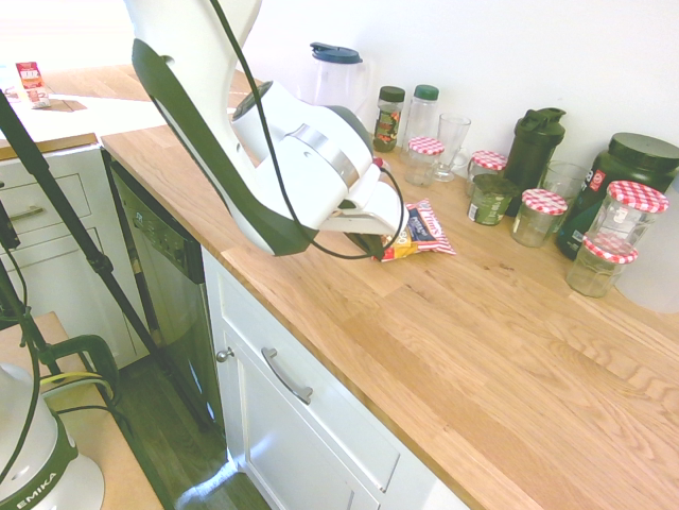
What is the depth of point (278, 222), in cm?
42.2
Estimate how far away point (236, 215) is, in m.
0.430
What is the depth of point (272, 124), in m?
0.466
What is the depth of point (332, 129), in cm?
43.5
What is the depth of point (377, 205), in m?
0.552
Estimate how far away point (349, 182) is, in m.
0.456
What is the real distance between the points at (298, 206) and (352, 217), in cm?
18.7
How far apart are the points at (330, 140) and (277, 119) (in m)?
0.072
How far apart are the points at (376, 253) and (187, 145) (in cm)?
39.6
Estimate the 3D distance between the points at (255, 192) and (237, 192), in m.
0.019
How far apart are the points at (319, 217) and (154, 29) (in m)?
0.226
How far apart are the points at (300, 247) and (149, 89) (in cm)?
20.5
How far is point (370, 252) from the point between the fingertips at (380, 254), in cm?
2.8
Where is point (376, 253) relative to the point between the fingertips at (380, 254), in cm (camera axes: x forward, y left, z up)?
-2.6, 1.0, 0.2
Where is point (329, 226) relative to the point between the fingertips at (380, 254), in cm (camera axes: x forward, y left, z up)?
-5.5, 8.7, 4.4
